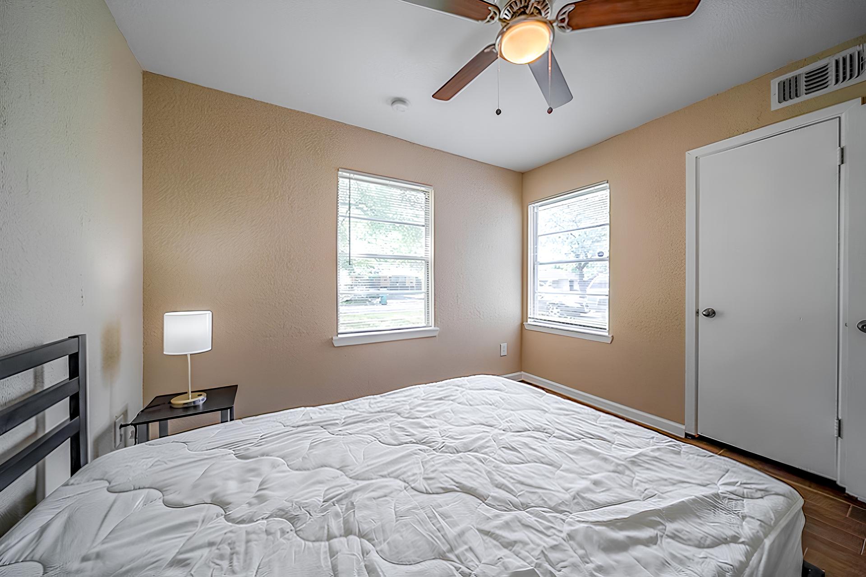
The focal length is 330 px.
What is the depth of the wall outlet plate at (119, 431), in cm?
185.8
